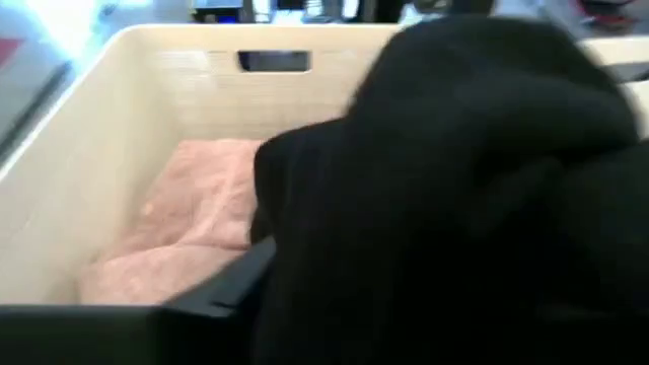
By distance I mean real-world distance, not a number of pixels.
[request] How far off is the spot at [120, 80] from the spot at [488, 189]?
[reply] About 356 mm.
[request] How far off is the spot at [232, 75] from the spot at [310, 73]?
[reply] About 89 mm.
[request] How far off is the spot at [399, 227] from the spot at [185, 37]?
[reply] About 367 mm.
[request] What's the distance to the spot at [162, 271] from the camera position?
[reply] About 202 mm.
